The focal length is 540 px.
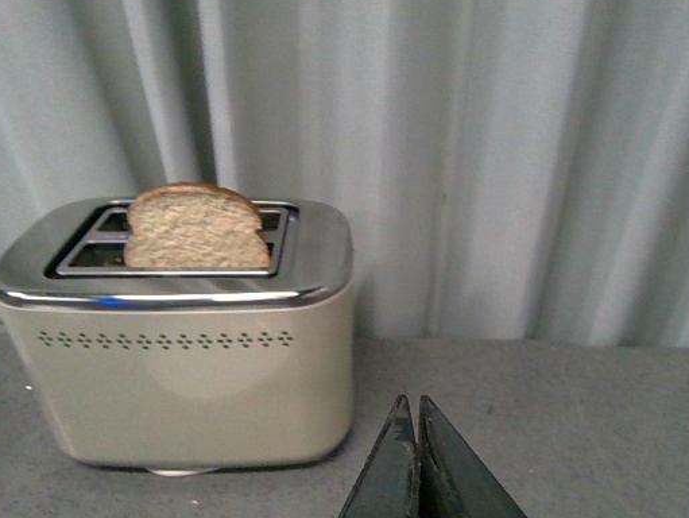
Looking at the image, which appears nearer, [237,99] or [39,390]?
[39,390]

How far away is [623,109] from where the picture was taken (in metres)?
0.502

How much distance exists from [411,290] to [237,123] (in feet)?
0.833

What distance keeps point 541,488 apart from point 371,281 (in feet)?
0.854

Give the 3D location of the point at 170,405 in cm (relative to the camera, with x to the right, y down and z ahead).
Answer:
(-12.7, 10.7, 38.7)

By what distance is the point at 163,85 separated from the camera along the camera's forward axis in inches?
18.91

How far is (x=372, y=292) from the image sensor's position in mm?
584

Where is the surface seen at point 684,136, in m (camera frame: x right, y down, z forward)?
(0.306, -0.110, 0.481)

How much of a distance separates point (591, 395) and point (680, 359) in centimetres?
13.4

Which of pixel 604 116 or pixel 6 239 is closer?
pixel 604 116

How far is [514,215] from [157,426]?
1.231 feet

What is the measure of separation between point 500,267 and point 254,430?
0.309 m

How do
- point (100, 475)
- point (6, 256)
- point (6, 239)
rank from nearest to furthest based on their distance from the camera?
point (6, 256), point (100, 475), point (6, 239)

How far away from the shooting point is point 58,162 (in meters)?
0.498

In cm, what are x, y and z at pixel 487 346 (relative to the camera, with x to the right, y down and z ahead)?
(16.0, 9.8, 59.3)

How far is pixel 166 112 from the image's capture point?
491mm

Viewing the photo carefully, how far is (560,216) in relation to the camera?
558 millimetres

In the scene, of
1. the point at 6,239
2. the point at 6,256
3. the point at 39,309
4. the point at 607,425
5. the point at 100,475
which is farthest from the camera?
the point at 6,239

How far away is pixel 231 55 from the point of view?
1.557 ft

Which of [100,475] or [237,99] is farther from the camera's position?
[237,99]

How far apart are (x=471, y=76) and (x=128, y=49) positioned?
30.4 cm

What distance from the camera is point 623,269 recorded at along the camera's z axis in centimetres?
55.0

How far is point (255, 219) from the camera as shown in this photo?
37.8 cm
